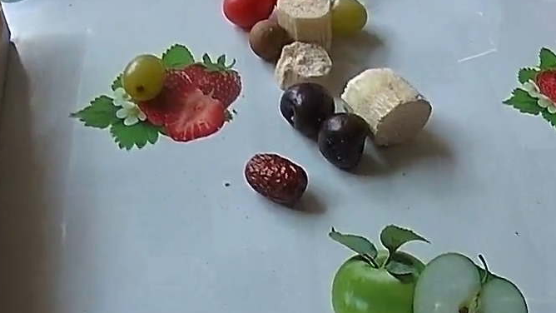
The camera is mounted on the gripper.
Does a tool sliding straight from the pale cut sugarcane chunk to the red date move toward the image's left edge?
=> yes
If a scanner bar swept this photo starting at its right side, which would it pass over later, the red date or the pale cut sugarcane chunk?
=> the red date
